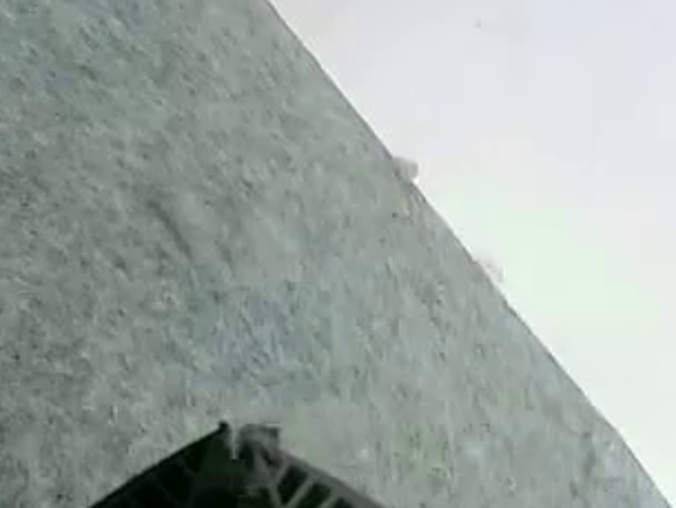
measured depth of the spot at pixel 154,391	28.0 cm
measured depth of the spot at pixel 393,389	38.1 cm
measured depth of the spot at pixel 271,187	39.9 cm
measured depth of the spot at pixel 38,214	28.6 cm
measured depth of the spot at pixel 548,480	43.4 cm
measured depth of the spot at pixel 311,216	40.9 cm
